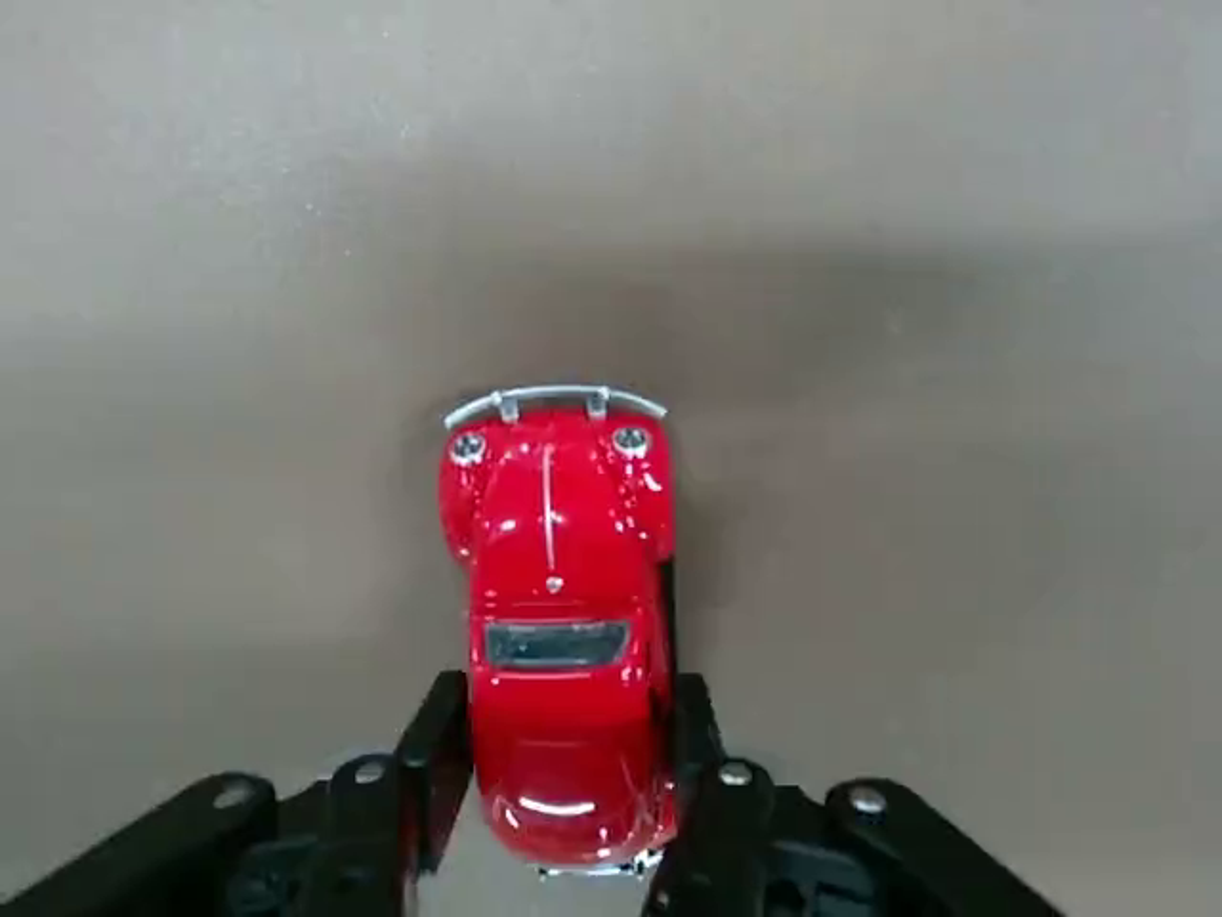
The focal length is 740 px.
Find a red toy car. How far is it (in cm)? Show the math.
Pixel: (558, 633)
Edge pixels: (554, 386), (562, 869)
Apparent size = sqrt((562 - 554)^2 + (869 - 386)^2) = 483 px
Real size: about 9.2 cm
Depth = focal length * real size / apparent size = 740 * 9.2 / 483 = 14.1 cm
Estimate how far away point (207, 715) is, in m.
0.18
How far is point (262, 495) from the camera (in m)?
0.16
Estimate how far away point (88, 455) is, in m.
0.16
